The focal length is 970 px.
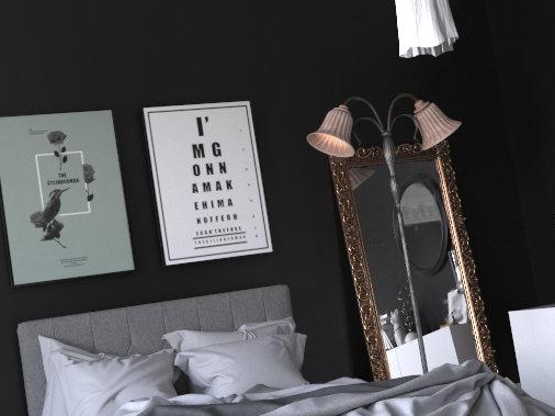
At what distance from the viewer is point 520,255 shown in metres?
7.42

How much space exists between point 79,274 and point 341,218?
1876mm

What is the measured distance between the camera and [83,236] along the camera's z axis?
20.1 ft

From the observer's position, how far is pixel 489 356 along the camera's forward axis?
6957 millimetres

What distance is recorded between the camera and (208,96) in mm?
6655

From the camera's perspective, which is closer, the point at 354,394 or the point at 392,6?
the point at 354,394

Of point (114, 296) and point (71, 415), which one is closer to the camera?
point (71, 415)

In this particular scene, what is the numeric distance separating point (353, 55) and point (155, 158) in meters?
1.74

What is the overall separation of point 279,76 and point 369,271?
1.51 metres

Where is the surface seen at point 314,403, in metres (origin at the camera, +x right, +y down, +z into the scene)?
(0.16, 0.84, 4.16)

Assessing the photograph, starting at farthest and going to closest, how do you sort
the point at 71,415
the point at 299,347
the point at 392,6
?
the point at 392,6 > the point at 299,347 > the point at 71,415

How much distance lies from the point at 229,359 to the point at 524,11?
3.49m

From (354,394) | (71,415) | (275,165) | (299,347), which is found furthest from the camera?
(275,165)

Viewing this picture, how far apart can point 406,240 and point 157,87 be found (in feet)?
6.37

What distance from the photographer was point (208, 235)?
645cm

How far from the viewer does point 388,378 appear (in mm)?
6626

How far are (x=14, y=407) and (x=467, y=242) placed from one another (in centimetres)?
338

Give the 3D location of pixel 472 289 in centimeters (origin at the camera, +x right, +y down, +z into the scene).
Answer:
(141, 59, 704)

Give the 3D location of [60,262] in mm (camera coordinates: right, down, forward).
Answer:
(-1354, 343, 6052)

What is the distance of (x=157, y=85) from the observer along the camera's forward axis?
21.4 feet

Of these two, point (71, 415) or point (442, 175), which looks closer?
point (71, 415)

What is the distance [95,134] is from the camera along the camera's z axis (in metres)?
6.27

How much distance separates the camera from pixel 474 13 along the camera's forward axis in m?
7.60
